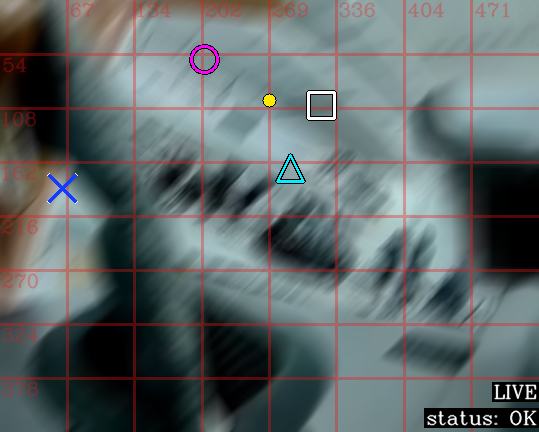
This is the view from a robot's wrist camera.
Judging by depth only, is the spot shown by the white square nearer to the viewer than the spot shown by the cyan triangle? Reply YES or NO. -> NO
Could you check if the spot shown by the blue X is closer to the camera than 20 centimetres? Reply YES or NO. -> NO
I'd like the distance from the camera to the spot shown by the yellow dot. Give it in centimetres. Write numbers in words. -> one hundred thirty-nine centimetres
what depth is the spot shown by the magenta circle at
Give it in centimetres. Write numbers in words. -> one hundred seven centimetres
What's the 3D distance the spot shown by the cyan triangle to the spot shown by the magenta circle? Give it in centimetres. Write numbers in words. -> seventy-five centimetres
